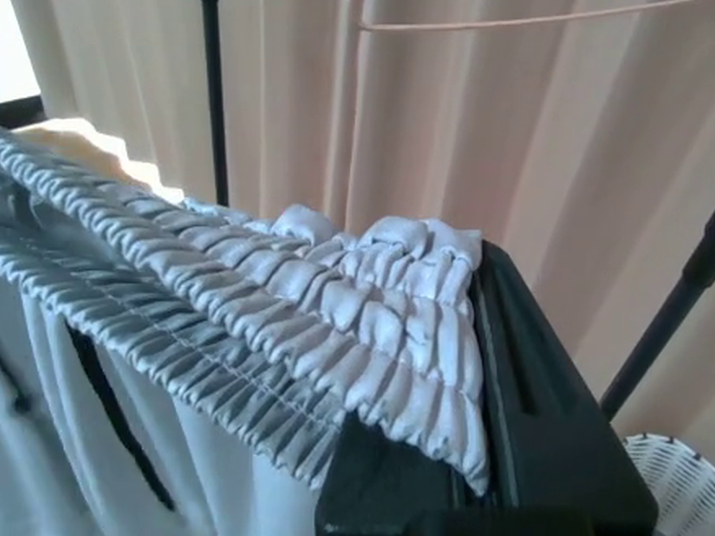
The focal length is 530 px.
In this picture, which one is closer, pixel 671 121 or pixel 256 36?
pixel 671 121

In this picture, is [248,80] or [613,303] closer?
[613,303]

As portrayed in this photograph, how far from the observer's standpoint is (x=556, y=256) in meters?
0.776

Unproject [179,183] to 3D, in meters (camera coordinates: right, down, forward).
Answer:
(-0.418, -0.201, 1.322)

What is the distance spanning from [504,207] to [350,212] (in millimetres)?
293

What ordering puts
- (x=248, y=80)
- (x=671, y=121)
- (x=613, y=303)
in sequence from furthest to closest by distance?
(x=248, y=80) > (x=613, y=303) > (x=671, y=121)

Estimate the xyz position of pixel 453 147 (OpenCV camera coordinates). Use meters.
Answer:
(0.140, -0.173, 0.759)

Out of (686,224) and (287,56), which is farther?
(287,56)

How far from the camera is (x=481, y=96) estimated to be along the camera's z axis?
0.693m

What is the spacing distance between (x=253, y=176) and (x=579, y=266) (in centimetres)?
71.2

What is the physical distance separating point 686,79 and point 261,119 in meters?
0.686

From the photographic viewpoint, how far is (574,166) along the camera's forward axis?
0.689 m

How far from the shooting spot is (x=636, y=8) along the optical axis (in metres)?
0.531

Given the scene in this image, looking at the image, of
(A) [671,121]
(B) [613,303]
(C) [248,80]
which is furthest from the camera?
(C) [248,80]

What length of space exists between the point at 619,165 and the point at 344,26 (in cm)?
45.0

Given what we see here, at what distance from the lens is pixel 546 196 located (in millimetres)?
737

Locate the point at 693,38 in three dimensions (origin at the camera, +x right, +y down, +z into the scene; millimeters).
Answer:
(353, -243, 525)

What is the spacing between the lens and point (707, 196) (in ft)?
1.948

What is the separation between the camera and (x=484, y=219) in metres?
0.797

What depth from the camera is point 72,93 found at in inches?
54.42

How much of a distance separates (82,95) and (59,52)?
99mm

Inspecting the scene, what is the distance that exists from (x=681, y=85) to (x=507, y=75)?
0.201m

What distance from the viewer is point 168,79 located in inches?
44.32
